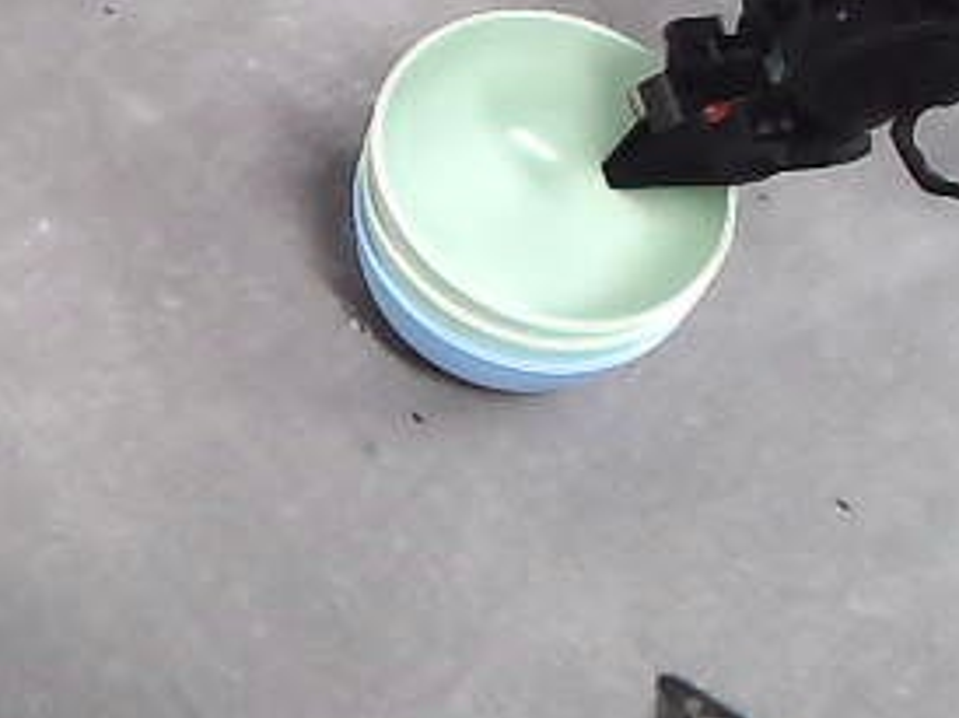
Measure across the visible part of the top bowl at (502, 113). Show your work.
Physical size: about 14.0 cm
Edge pixels: (452, 21), (629, 327)
Apparent size = sqrt((629 - 452)^2 + (327 - 21)^2) = 354 px
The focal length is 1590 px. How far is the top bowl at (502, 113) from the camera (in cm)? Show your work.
Distance = focal length * physical size / apparent size = 1590 * 14.0 / 354 = 62.9 cm
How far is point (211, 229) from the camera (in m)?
0.659
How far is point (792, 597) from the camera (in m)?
0.599
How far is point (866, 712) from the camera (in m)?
0.577
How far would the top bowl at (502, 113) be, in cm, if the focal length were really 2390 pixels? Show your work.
Distance = focal length * physical size / apparent size = 2390 * 14.0 / 354 = 94.5 cm
